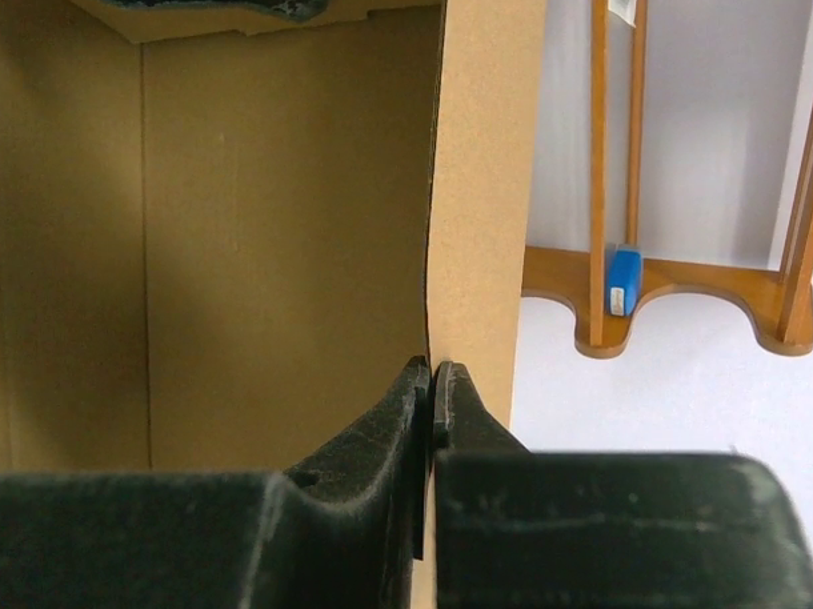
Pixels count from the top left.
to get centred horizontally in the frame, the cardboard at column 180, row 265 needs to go right.
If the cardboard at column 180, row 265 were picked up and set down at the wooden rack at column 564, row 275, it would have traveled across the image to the right.
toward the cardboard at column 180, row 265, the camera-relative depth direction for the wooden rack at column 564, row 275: closer
